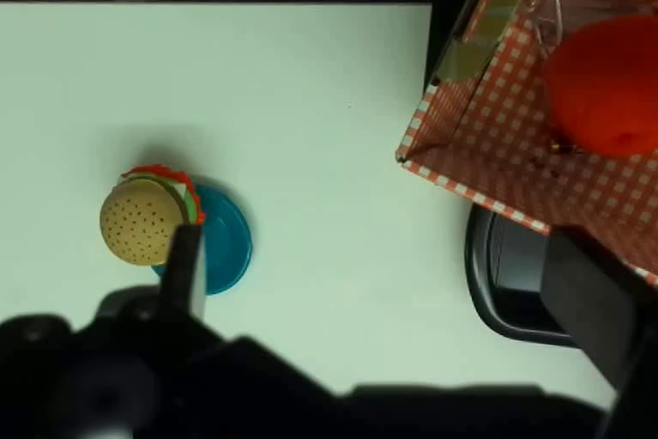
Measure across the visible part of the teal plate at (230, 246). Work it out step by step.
Physical span: about 8.6 cm
Opposite edges: (221, 188), (231, 287)
Span in the image = sqrt((231 - 221)^2 + (287 - 188)^2) = 100 px
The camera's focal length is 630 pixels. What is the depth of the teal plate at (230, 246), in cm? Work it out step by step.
Depth = focal length * physical span / span in the image = 630 * 8.6 / 100 = 54.2 cm
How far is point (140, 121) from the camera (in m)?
0.53
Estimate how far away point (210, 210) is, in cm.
52.1
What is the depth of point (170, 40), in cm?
50.2
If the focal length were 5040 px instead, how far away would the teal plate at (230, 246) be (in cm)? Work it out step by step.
Depth = focal length * physical span / span in the image = 5040 * 8.6 / 100 = 433.4 cm
